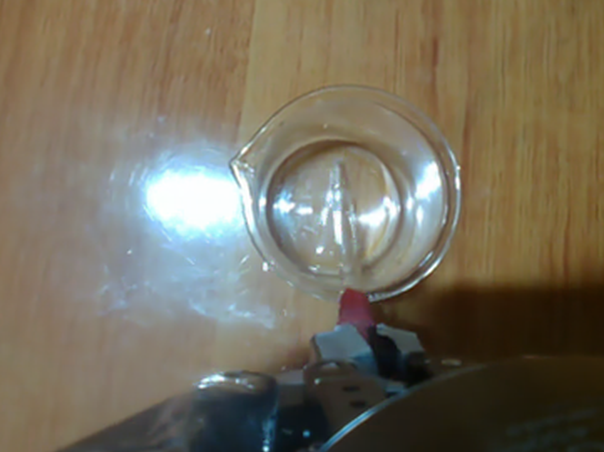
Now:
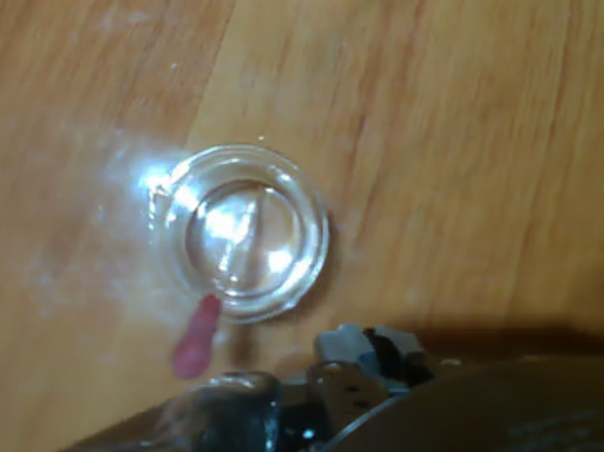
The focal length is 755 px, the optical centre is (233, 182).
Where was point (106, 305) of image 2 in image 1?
[193, 316]
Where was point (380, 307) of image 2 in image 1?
[508, 252]
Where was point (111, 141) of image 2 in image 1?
[157, 131]
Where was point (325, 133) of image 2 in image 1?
[397, 69]
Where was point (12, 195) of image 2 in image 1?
[60, 215]
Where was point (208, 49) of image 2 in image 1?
[243, 4]
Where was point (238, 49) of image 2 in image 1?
out of view
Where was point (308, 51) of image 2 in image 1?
out of view
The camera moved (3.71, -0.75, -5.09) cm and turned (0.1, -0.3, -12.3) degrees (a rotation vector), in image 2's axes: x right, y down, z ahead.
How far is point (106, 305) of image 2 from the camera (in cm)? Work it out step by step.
Same point in image 1: (193, 316)
Lens distortion: small
With the camera's turn undone = (193, 316) rotated by (-0.1, 0.3, 12.3) degrees = (169, 306)
Shift in x = 169 - 106 = 63 px
Pixels from centre = 169 - 233 = -64 px
Depth = (focal length * move right - pixels from centre * move ahead) / shift = (755 * 3.71 - (-64) * (-5.09)) / 63 = (2801.05 - 325.76) / 63 = 2475.29 / 63 = 39.3 cm
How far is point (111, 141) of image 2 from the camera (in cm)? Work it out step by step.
Same point in image 1: (157, 131)
Lens distortion: small
With the camera's turn undone = (157, 131) rotated by (-0.1, 0.3, 12.3) degrees = (173, 118)
Shift in x = 173 - 111 = 62 px
Pixels from centre = 173 - 233 = -60 px
Depth = (focal length * move right - pixels from centre * move ahead) / shift = (755 * 3.71 - (-60) * (-5.09)) / 62 = (2801.05 - 305.4) / 62 = 2495.65 / 62 = 40.3 cm
